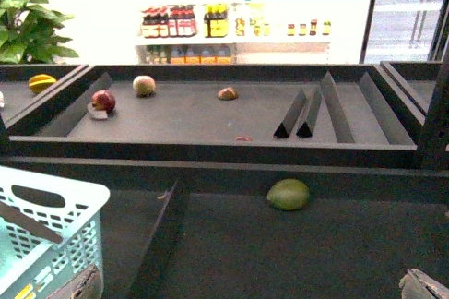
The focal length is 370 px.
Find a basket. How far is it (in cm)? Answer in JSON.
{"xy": [11, 286], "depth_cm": 37.4}
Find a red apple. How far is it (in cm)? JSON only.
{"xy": [103, 101], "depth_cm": 121.2}
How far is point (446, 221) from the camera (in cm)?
75.7
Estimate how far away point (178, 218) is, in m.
0.764
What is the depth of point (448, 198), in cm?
78.7
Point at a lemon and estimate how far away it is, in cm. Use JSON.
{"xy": [288, 194], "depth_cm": 77.8}
